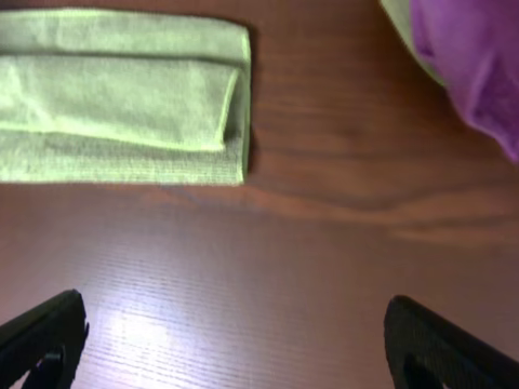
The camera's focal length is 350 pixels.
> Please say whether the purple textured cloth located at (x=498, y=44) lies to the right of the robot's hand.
Yes.
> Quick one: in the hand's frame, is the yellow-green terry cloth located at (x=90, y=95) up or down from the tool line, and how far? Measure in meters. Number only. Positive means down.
-0.031
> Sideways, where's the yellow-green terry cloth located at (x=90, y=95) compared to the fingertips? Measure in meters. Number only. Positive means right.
-0.102
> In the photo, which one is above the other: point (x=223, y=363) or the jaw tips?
The jaw tips.
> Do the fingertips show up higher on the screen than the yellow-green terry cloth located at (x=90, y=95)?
No.
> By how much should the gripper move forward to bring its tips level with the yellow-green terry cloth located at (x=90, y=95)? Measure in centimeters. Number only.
18.1
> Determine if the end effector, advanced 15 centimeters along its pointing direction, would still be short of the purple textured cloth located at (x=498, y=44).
No.
